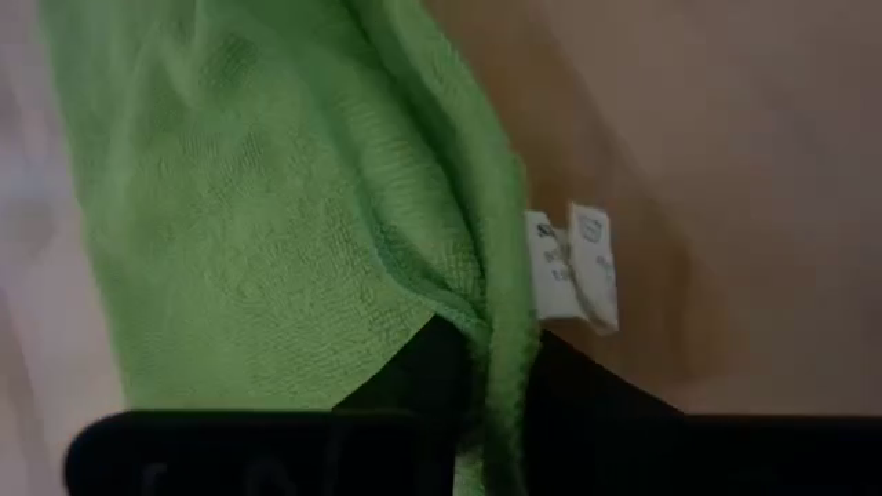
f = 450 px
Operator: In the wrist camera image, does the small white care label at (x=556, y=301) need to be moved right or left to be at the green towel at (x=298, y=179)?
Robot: Left
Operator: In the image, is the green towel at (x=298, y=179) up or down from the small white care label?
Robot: Up
